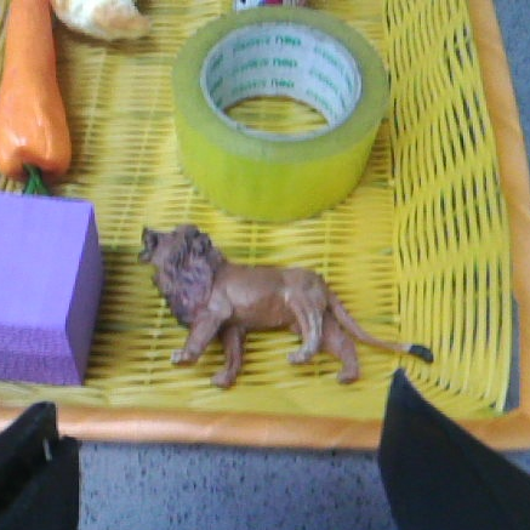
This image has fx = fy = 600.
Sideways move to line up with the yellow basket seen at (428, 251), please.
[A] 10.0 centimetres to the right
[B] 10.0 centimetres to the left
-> [A] 10.0 centimetres to the right
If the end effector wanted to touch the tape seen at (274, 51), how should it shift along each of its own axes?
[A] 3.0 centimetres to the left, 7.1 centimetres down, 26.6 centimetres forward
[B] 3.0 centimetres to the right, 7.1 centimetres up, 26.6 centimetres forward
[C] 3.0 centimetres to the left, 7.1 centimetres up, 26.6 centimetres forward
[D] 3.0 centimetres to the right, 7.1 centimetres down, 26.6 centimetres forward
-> [B] 3.0 centimetres to the right, 7.1 centimetres up, 26.6 centimetres forward
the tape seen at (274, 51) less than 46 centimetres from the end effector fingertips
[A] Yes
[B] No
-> [A] Yes
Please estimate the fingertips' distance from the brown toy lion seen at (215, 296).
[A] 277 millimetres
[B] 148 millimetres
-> [B] 148 millimetres
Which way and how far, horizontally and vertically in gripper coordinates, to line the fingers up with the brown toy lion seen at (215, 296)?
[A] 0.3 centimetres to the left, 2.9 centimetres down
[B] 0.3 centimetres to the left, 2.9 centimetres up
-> [A] 0.3 centimetres to the left, 2.9 centimetres down
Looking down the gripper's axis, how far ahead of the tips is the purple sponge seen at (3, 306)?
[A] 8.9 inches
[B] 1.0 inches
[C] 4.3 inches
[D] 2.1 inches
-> [C] 4.3 inches
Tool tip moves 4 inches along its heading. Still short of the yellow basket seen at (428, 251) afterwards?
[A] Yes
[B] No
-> [A] Yes
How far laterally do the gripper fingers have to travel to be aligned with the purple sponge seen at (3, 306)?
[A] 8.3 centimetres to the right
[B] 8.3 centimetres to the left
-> [B] 8.3 centimetres to the left
